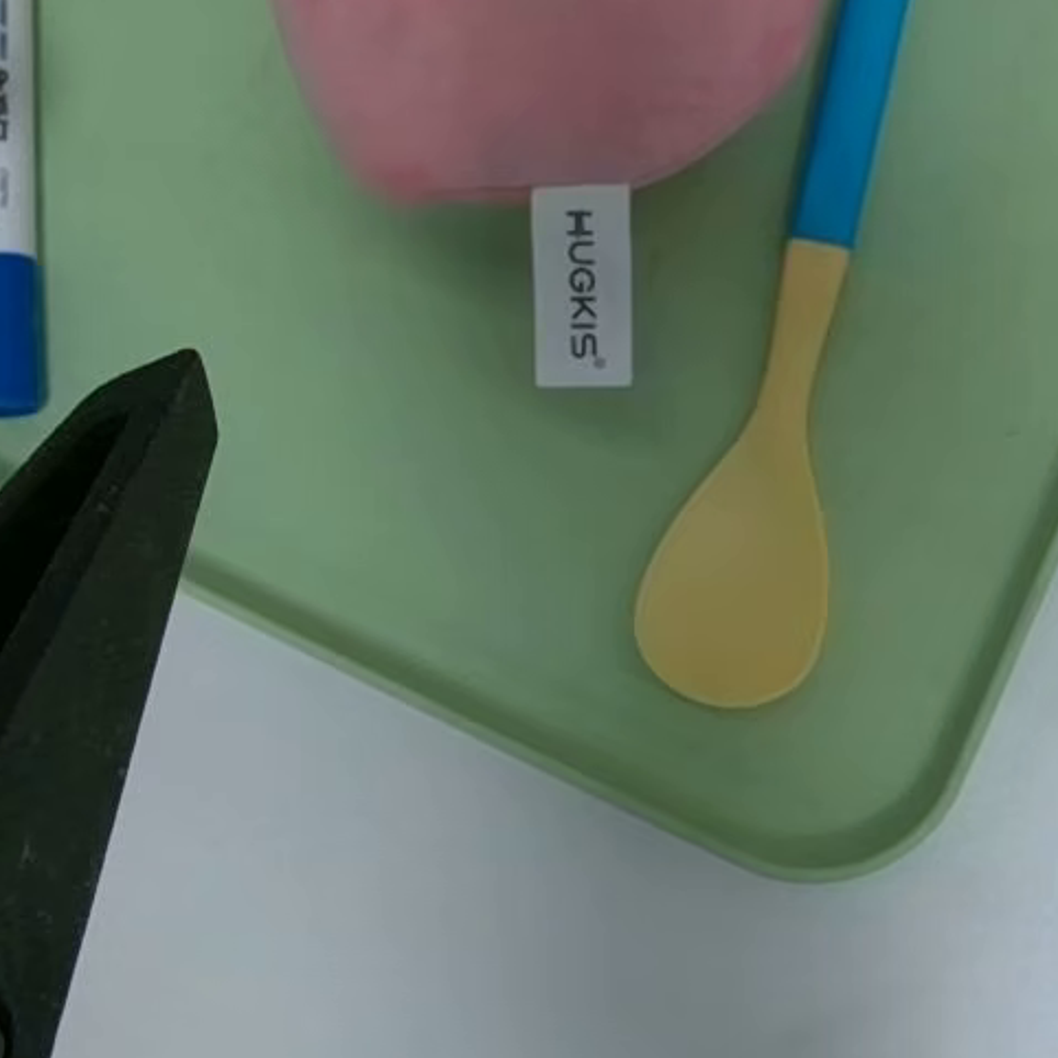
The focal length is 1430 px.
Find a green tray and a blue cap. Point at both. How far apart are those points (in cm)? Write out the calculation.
Green tray: pixel (446, 499), depth ≈ 33.3 cm
Blue cap: pixel (7, 275), depth ≈ 34.3 cm
Difference across the image ≈ 12.0 cm
Depth difference = 34.3 − 33.3 = 1.0 cm
Total distance = √(difference across the image² + depth difference²) = √(12.0² + 1.0²) = 12.0 cm
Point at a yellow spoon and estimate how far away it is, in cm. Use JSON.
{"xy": [738, 576], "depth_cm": 31.5}
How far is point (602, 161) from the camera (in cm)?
28.3
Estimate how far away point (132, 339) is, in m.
0.351
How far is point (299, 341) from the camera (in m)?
0.344
